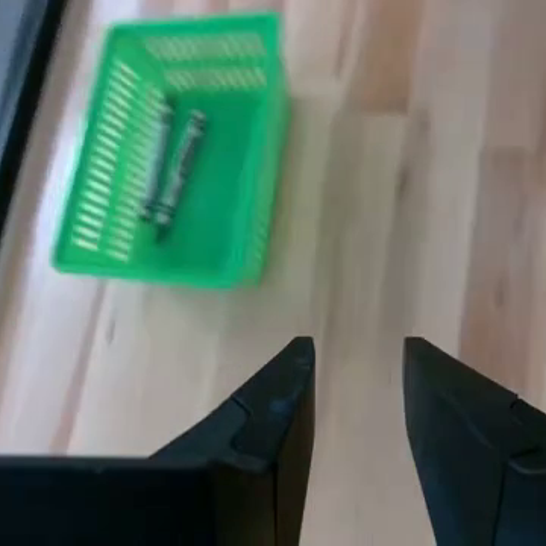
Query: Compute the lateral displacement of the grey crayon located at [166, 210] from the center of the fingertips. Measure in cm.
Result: 10.7 to the left
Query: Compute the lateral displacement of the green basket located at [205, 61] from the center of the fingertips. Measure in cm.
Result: 8.0 to the left
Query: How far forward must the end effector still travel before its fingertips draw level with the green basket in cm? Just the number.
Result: 22.8
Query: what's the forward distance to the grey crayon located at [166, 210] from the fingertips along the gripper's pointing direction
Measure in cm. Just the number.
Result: 20.7
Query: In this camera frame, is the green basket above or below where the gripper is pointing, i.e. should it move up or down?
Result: up
